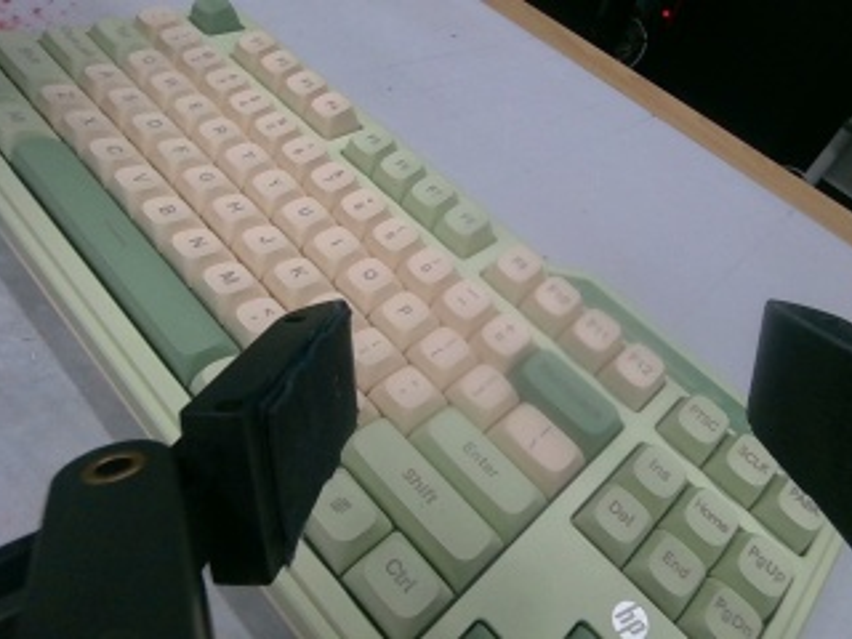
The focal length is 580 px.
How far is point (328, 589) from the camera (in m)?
0.141
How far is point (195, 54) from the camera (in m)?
0.253
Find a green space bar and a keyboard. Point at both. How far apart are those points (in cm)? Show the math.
Green space bar: at (190, 339), depth ~ 16.7 cm
Keyboard: at (560, 499), depth ~ 17.0 cm
Offset in the image plane ~ 11.7 cm
Depth offset = 17.0 - 16.7 = 0.3 cm
Straight-line distance = sqrt(offset in the image plane**2 + depth offset**2) = sqrt(11.7**2 + 0.3**2) = 11.7 cm
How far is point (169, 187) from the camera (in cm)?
20.6
